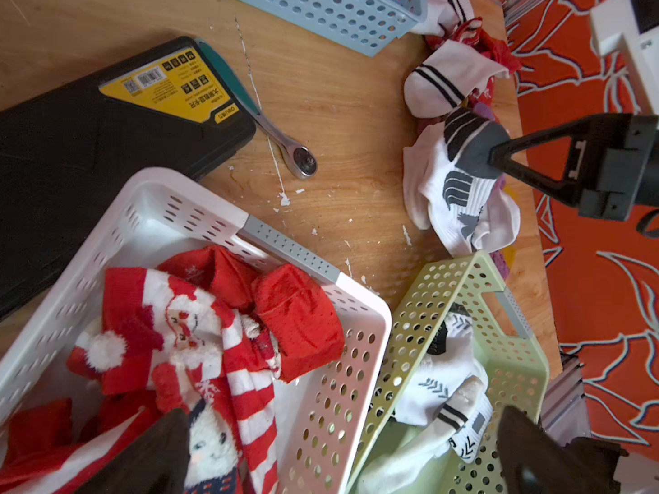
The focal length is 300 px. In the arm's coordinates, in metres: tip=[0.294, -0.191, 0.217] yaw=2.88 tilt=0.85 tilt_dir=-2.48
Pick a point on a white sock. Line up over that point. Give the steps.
White sock: pixel (440, 83)
Where the gripper would land: (226, 359)
Gap right in the image ~ 0.252 m
Gap up in the image ~ 0.304 m
Image right, in the arm's axes = (cos(yaw), sin(yaw)) = (cos(2.88), sin(2.88)) = (-0.966, 0.259)
Image up, in the arm's axes = (-sin(yaw), cos(yaw)) = (-0.259, -0.966)
Move = gap right * image right + gap up * image up = 0.252 * (-0.966, 0.259) + 0.304 * (-0.259, -0.966) = (-0.322, -0.228) m
Target = tip + move = (0.294, -0.191) + (-0.322, -0.228) = (-0.028, -0.419) m
Length of the move = sqrt((-0.322)**2 + (-0.228)**2) = 0.395 m
Lined up before moving (within 0.02 m)? 0.395 >= 0.02, so no
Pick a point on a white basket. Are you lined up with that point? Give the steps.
White basket: pixel (163, 218)
Where the gripper would land: (226, 359)
Gap right in the image ~ -0.044 m
Gap up in the image ~ 0.095 m
Image right, in the arm's axes = (cos(yaw), sin(yaw)) = (cos(2.88), sin(2.88)) = (-0.966, 0.259)
Image up, in the arm's axes = (-sin(yaw), cos(yaw)) = (-0.259, -0.966)
Move = gap right * image right + gap up * image up = -0.044 * (-0.966, 0.259) + 0.095 * (-0.259, -0.966) = (0.018, -0.103) m
Target = tip + move = (0.294, -0.191) + (0.018, -0.103) = (0.312, -0.294) m
Length of the move = sqrt(0.018**2 + (-0.103)**2) = 0.105 m
Lined up (within 0.02 m)? 0.105 >= 0.02, so no
